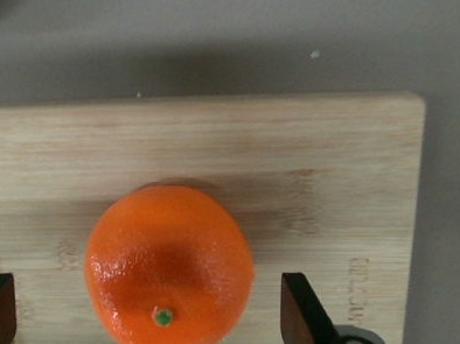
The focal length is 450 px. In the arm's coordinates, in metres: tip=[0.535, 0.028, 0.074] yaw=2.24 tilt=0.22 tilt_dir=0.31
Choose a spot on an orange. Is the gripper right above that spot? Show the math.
Orange: at (168, 271)
Going straight down, the gripper lands at: (155, 252)
Error right in the picture: about 0.006 m
Error up in the picture: about -0.007 m
Picture right, in the arm's axes = (cos(yaw), sin(yaw)) = (cos(2.24), sin(2.24)) = (-0.620, 0.784)
Picture up, in the arm's axes = (-sin(yaw), cos(yaw)) = (-0.784, -0.620)
Move = error right * picture right + error up * picture up = 0.006 * (-0.620, 0.784) + (-0.007) * (-0.784, -0.620) = (0.002, 0.009) m
Target = tip + move = (0.535, 0.028) + (0.002, 0.009) = (0.537, 0.037) m
Distance to move = sqrt(0.002^2 + 0.009^2) = 0.009 m
Lined up (within 0.02 m)? 0.009 < 0.02, so yes
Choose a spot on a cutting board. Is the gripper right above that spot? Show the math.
Cutting board: at (315, 167)
Going straight down, the gripper lands at: (155, 252)
Error right in the picture: about 0.074 m
Error up in the picture: about 0.016 m
Picture right, in the arm's axes = (cos(yaw), sin(yaw)) = (cos(2.24), sin(2.24)) = (-0.620, 0.784)
Picture up, in the arm's axes = (-sin(yaw), cos(yaw)) = (-0.784, -0.620)
Move = error right * picture right + error up * picture up = 0.074 * (-0.620, 0.784) + 0.016 * (-0.784, -0.620) = (-0.058, 0.048) m
Target = tip + move = (0.535, 0.028) + (-0.058, 0.048) = (0.477, 0.076) m
Distance to move = sqrt((-0.058)^2 + 0.048^2) = 0.075 m
Lined up (within 0.02 m)? 0.075 >= 0.02, so no
